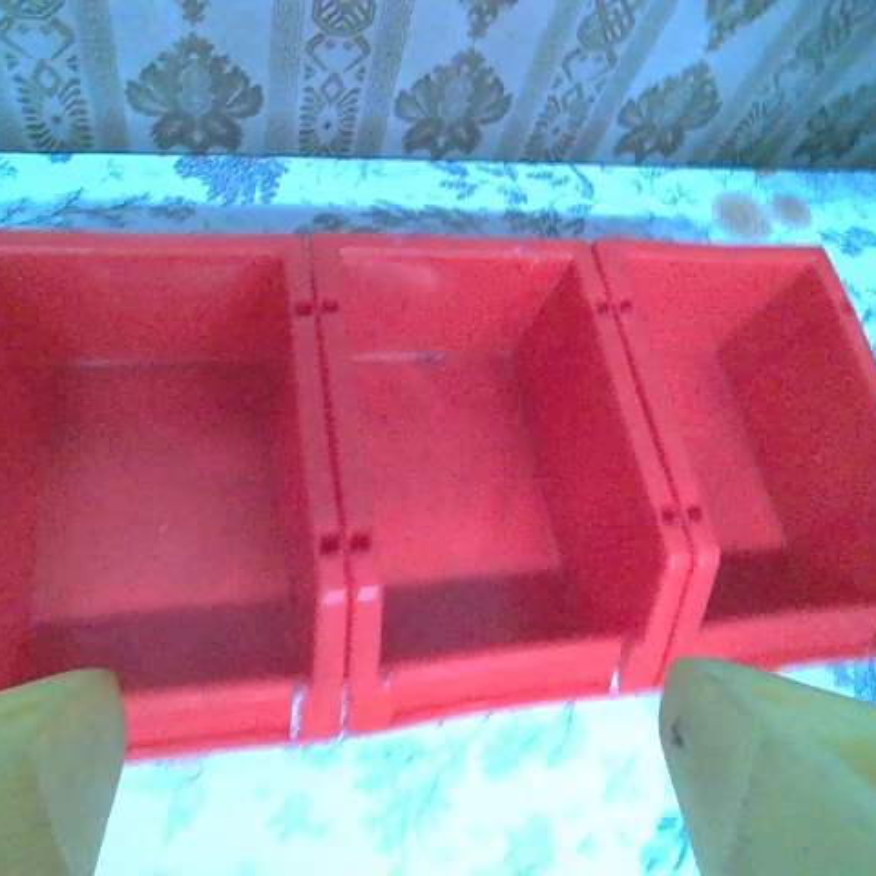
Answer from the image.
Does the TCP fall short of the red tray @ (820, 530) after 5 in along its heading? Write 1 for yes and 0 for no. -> 1
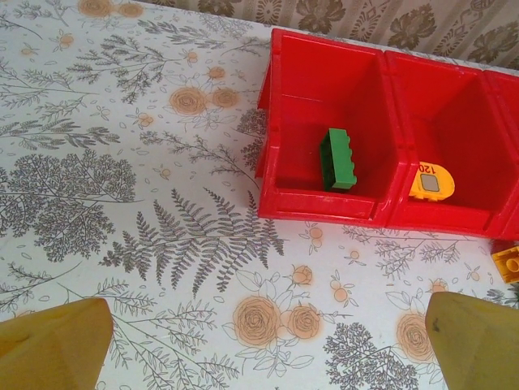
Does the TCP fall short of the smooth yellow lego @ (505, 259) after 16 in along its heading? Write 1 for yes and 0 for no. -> 0
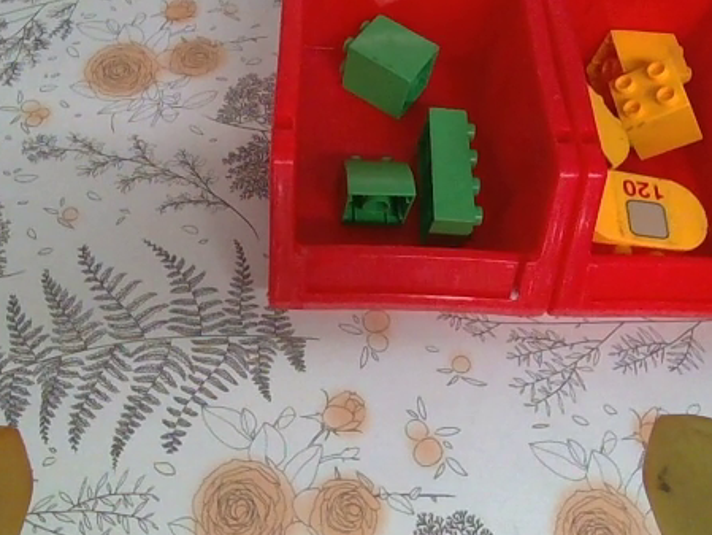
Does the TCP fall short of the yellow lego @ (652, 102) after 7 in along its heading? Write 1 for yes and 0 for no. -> 1
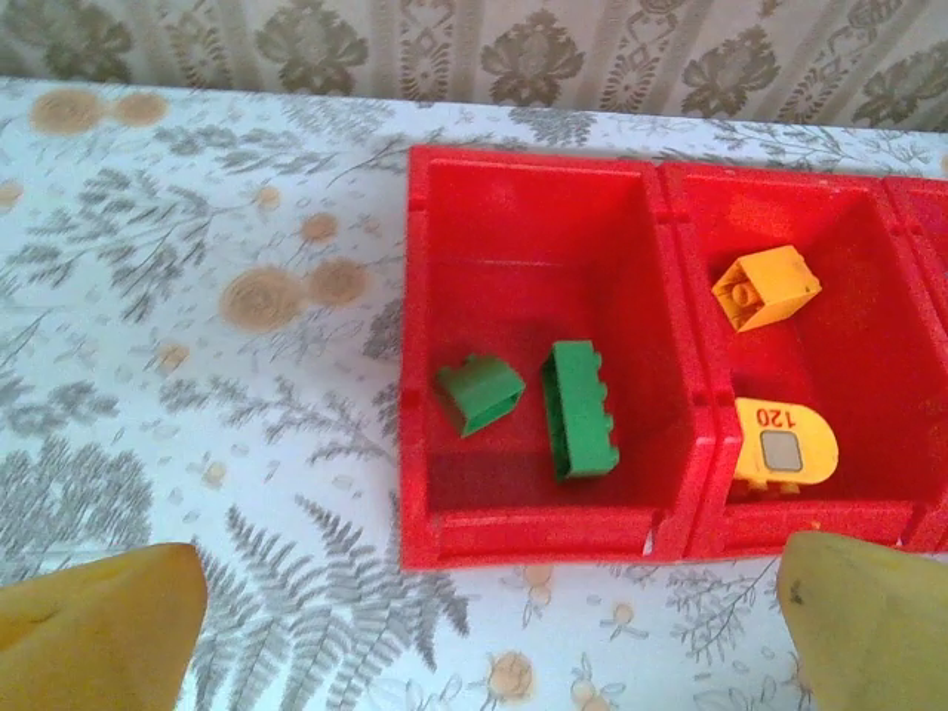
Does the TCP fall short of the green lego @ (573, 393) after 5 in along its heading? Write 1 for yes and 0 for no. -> 1
